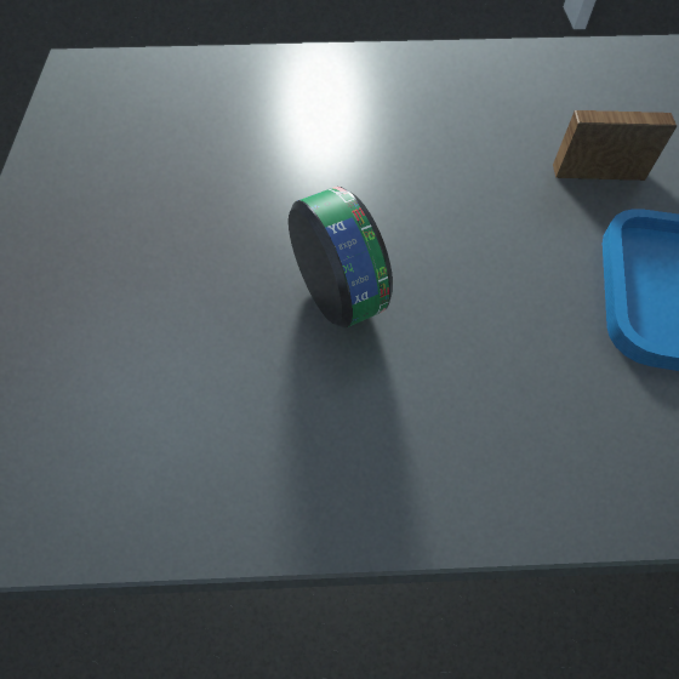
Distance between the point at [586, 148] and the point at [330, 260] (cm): 24.8 cm
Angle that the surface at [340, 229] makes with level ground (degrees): 16°
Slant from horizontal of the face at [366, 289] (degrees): 69°
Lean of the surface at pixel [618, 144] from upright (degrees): 0°
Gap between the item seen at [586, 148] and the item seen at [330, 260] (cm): 19.4 cm
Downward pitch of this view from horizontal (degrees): 58°
